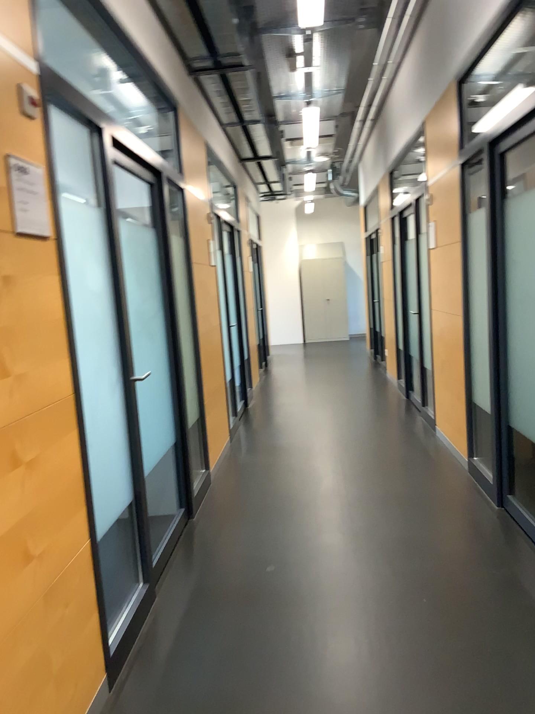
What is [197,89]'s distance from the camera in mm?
4879

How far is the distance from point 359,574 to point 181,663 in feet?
3.10

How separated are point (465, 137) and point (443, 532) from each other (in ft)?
7.15

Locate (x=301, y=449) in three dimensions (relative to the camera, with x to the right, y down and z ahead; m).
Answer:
(0.26, 0.77, 4.86)

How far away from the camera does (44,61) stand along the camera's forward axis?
6.43ft

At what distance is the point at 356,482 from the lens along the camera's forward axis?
4.02m

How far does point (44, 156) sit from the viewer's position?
184cm

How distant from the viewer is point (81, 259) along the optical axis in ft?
7.09

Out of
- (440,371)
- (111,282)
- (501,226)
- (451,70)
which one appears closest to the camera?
(111,282)

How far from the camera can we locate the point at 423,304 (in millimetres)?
4914

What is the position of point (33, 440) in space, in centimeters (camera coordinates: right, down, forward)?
(-66, 24, 167)

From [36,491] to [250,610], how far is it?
1262 mm

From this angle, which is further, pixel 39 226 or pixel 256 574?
pixel 256 574

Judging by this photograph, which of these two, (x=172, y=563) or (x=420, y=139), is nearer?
(x=172, y=563)

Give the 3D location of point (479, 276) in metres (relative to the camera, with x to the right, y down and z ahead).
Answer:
(1.18, -0.44, 3.34)

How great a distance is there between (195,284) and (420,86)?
225 centimetres

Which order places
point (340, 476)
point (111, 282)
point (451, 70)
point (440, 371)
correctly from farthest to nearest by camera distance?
point (440, 371) > point (340, 476) > point (451, 70) > point (111, 282)

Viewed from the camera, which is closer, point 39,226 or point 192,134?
point 39,226

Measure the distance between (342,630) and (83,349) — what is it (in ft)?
4.85

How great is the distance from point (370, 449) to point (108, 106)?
3.16m

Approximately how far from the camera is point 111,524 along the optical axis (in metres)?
2.32

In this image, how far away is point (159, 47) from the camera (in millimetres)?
3770

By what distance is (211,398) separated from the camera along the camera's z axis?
4348 mm
